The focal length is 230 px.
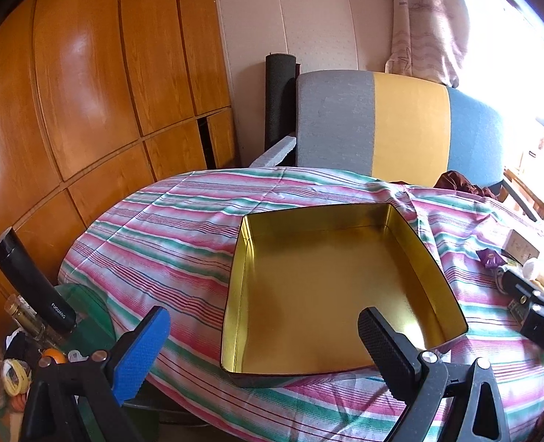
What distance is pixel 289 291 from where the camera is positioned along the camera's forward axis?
1.003 ft

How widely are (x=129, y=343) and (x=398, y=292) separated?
324 millimetres

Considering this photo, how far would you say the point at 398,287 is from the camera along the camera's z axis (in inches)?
11.19

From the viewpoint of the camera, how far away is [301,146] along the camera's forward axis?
106.8 cm

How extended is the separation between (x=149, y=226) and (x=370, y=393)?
1.800 feet

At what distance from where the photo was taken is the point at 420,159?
0.844m

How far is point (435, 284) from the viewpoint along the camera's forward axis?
0.241 meters

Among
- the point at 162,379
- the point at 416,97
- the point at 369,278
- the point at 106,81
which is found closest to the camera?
the point at 162,379

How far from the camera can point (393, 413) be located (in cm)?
14.2

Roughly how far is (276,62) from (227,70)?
398mm

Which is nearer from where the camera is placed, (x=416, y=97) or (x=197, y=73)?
(x=416, y=97)

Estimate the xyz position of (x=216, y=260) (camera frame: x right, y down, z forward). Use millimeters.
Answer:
(-95, 68, 373)

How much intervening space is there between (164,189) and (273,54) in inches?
37.26

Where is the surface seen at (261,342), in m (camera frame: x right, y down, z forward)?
(-0.011, 0.145, 0.242)

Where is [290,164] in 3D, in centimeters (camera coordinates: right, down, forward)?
(9.8, -29.0, 113.8)

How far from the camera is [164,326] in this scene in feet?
0.316

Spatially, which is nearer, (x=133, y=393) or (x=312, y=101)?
(x=133, y=393)

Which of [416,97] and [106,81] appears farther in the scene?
[416,97]

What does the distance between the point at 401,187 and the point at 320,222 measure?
33.8 cm

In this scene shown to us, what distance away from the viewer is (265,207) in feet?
1.657

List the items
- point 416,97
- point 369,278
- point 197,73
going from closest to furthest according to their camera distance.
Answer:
point 369,278 → point 416,97 → point 197,73

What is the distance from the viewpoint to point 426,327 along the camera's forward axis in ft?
0.724

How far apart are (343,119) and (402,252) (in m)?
0.803
